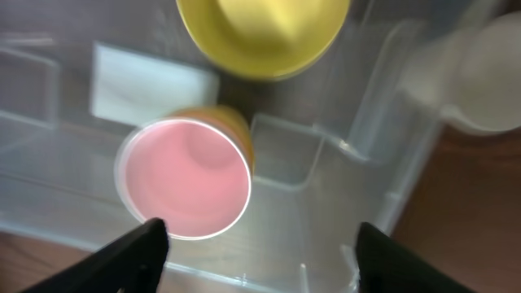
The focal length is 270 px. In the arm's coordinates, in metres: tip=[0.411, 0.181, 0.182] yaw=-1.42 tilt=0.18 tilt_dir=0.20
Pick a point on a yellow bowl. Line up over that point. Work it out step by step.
Yellow bowl: pixel (264, 33)
Going straight down, the gripper lands at: (260, 134)
Gap right in the image ~ 0.003 m
Gap up in the image ~ 0.092 m
Image right, in the arm's axes = (cos(yaw), sin(yaw)) = (cos(-1.42), sin(-1.42)) = (0.150, -0.989)
Image up, in the arm's axes = (-sin(yaw), cos(yaw)) = (0.989, 0.150)
Move = gap right * image right + gap up * image up = 0.003 * (0.150, -0.989) + 0.092 * (0.989, 0.150) = (0.091, 0.011) m
New position = tip + move = (0.411, 0.181) + (0.091, 0.011) = (0.502, 0.192) m
Distance to move = sqrt(0.091**2 + 0.011**2) = 0.092 m
Lined up already (within 0.02 m)? 0.092 >= 0.02, so no
